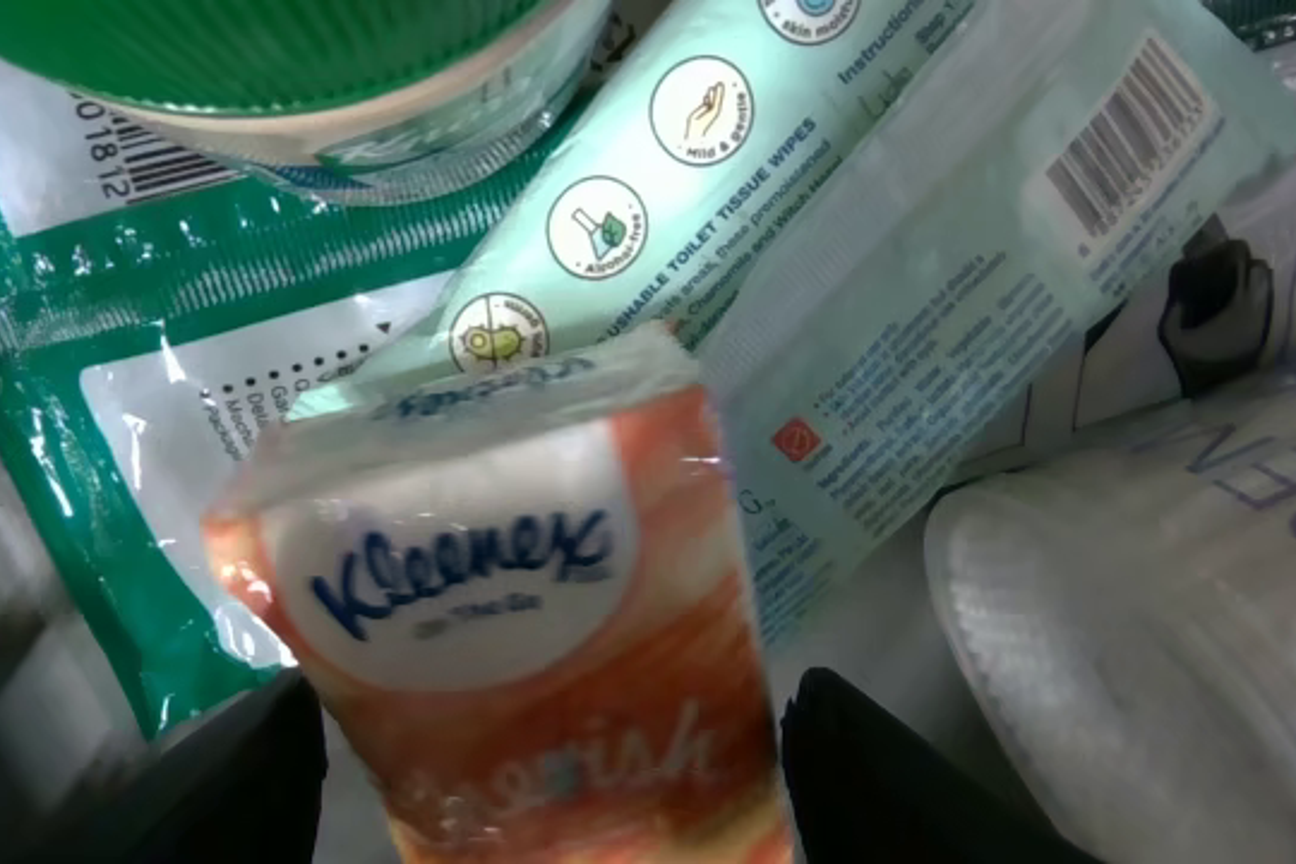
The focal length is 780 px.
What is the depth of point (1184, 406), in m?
0.130
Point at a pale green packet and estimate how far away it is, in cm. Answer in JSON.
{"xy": [1076, 135], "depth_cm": 10.4}
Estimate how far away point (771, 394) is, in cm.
11.1
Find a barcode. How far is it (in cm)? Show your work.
Location: (1134, 140)
Opposite edges: (1075, 216), (1185, 68)
Span in pixels = sqrt((1185 - 1075)**2 + (216 - 68)**2) = 184 px
Physical span ~ 2.4 cm
Distance from the camera = focal length * physical span / span in pixels = 780 * 2.4 / 184 = 10.2 cm
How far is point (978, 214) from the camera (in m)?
0.105
